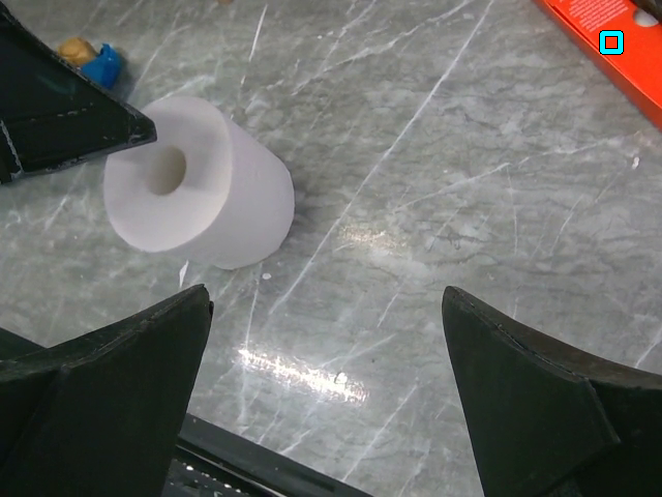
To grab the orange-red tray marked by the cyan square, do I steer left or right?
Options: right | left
right
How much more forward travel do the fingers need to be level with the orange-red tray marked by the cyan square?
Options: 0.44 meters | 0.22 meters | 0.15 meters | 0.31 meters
0.22 meters
